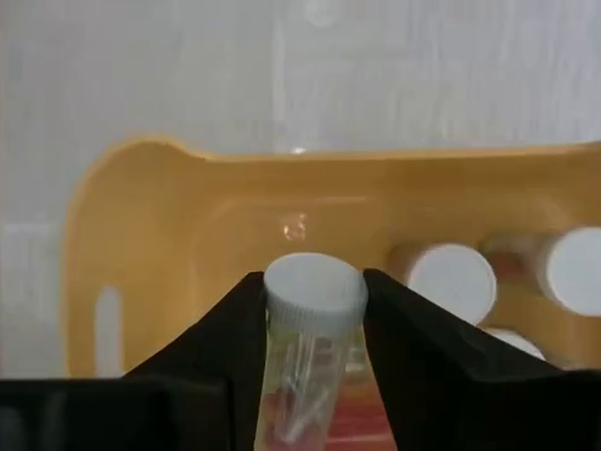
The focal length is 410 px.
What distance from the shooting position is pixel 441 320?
0.253 ft

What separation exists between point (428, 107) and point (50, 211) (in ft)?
0.64

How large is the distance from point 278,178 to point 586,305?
0.378 feet

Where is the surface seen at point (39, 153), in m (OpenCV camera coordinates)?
(-0.136, -0.038, 0.205)

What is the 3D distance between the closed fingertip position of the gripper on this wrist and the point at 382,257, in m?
0.08

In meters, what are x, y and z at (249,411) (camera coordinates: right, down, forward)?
(-0.009, 0.034, 0.075)

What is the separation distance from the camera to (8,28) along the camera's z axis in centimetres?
20.7

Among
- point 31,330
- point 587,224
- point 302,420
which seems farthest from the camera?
point 31,330

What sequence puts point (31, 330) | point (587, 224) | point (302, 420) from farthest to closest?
point (31, 330) → point (587, 224) → point (302, 420)

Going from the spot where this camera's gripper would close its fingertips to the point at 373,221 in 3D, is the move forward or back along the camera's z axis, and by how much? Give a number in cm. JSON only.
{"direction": "forward", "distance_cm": 7.5}

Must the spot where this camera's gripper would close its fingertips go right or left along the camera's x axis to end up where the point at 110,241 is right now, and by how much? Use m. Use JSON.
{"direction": "left", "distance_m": 0.070}

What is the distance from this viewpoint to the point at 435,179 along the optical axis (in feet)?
0.57

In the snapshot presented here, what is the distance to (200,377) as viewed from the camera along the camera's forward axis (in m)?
0.06

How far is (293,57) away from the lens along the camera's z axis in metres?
0.19

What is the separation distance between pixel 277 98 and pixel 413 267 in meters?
0.11

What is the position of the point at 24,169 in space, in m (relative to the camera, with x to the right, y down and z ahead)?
(-0.145, -0.029, 0.206)

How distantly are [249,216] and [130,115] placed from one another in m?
0.08

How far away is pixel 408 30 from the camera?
0.610ft

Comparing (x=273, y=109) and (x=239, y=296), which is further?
(x=273, y=109)

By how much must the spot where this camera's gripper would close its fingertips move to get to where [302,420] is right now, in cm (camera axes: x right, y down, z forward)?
(-0.5, 3.5, 0.1)

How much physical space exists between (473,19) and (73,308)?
0.652ft

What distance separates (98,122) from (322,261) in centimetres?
15.8

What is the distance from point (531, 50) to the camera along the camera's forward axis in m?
0.18

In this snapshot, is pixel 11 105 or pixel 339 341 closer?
pixel 339 341

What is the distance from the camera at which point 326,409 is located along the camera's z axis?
111mm

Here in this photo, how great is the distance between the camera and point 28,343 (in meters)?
0.21

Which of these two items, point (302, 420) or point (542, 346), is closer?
point (302, 420)
